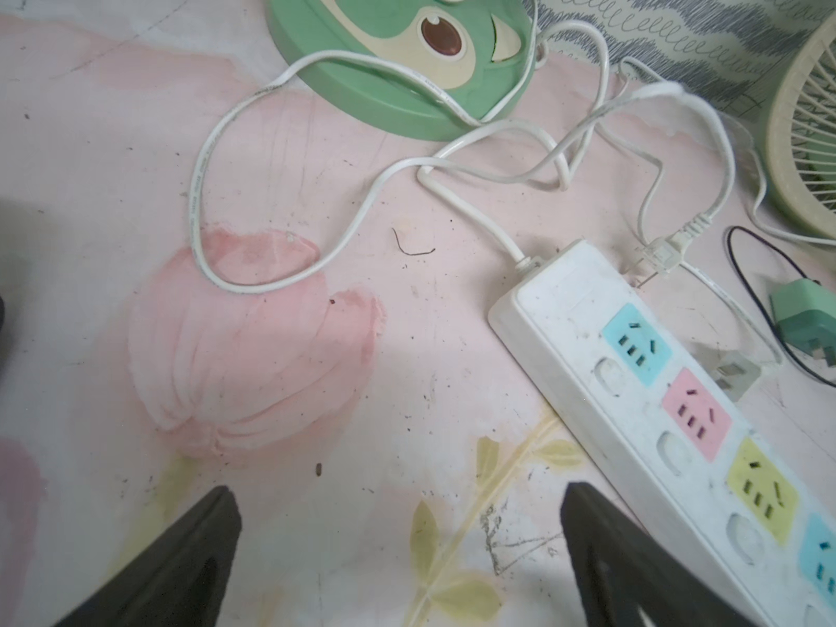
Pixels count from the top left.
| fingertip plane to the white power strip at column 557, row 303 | 104 mm |
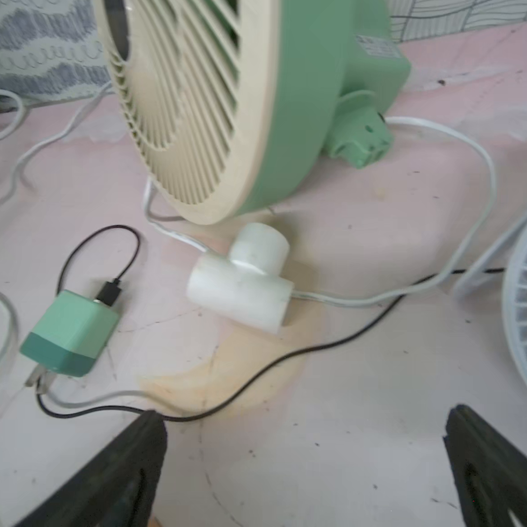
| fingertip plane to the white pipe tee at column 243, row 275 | 96 mm |
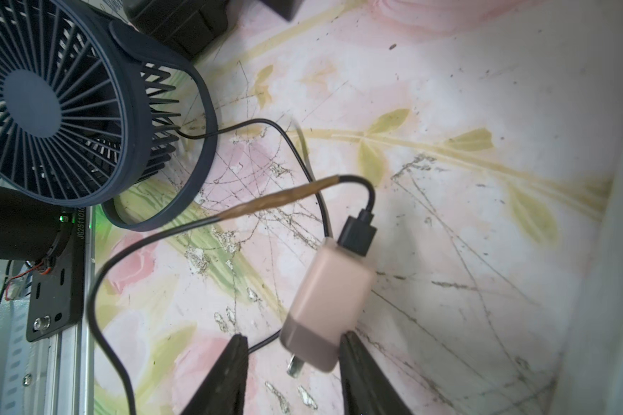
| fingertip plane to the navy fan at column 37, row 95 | 100 mm |
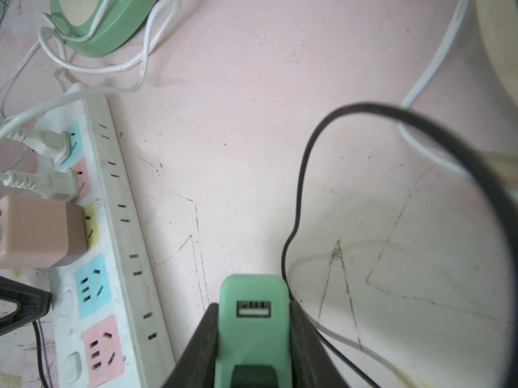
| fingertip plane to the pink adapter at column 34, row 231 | 52 mm |
